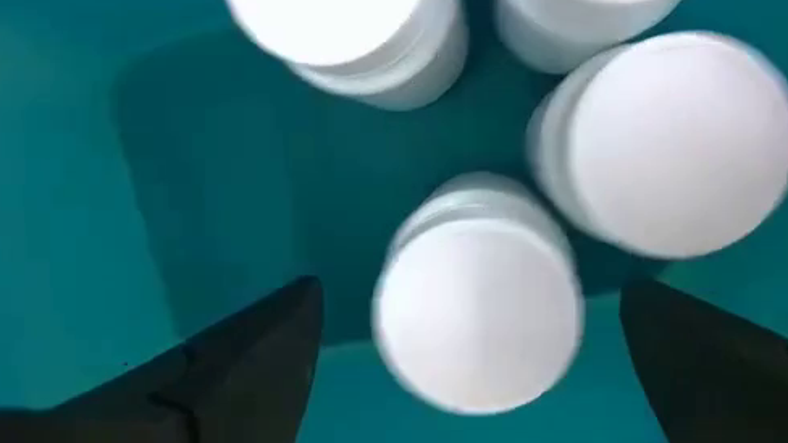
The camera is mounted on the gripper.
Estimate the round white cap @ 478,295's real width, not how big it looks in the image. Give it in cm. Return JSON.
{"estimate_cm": 4.0}
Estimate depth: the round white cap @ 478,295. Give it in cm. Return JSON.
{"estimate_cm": 10.1}
